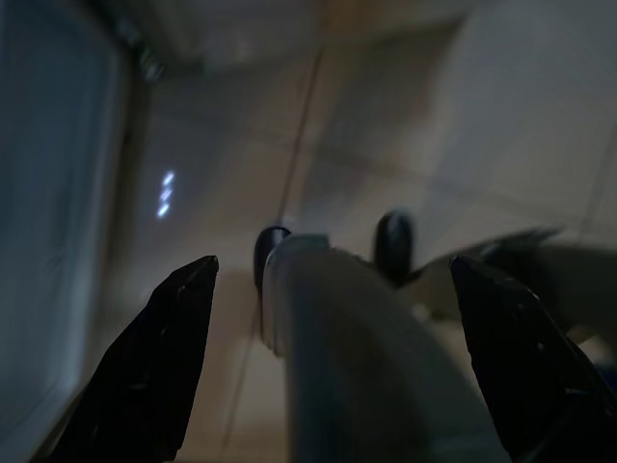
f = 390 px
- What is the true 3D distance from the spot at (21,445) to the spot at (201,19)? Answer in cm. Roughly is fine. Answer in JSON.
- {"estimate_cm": 48}
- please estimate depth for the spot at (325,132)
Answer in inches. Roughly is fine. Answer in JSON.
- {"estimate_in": 24}
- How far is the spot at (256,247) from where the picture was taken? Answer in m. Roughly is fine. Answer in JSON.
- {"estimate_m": 0.62}
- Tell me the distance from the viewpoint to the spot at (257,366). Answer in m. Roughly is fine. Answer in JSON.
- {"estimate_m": 0.65}
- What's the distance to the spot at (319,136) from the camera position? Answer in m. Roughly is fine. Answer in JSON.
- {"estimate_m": 0.62}
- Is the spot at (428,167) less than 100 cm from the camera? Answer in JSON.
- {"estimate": true}
